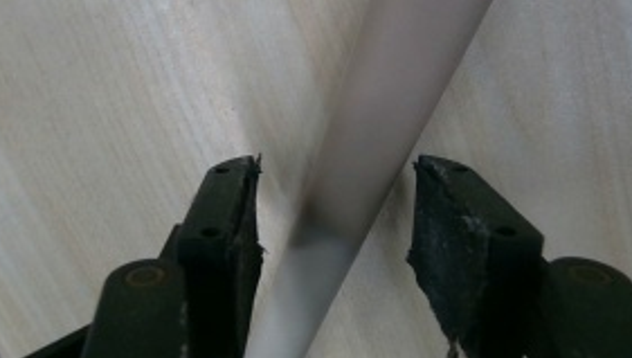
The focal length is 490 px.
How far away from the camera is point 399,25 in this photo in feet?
0.307

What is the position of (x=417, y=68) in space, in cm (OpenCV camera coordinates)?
(2.0, -2.2, 9.6)

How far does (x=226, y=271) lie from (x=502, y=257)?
40 millimetres

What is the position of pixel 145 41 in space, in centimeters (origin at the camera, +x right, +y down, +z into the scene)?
(-4.0, -3.2, 11.1)

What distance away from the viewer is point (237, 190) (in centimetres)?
8.3

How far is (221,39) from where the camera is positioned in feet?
0.361

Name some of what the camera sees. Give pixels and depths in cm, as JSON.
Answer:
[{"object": "handle", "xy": [405, 59], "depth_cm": 9.6}]

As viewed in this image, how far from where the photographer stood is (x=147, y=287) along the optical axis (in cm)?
6.5

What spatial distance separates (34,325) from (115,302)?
0.329ft

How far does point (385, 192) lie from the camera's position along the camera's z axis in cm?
9.8

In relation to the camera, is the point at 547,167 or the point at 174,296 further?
the point at 547,167

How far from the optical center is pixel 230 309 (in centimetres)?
7.2

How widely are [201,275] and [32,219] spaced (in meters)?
0.083

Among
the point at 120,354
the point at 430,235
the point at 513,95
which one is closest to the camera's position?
the point at 120,354

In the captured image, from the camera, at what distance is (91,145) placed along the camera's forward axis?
120 mm

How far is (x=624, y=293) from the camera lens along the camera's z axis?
66mm

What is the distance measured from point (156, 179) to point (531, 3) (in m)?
0.097

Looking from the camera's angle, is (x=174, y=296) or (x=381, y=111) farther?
(x=381, y=111)
